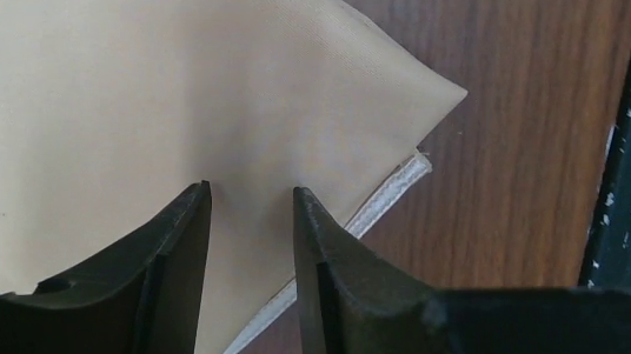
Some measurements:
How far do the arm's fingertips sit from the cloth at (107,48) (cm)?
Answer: 6.6
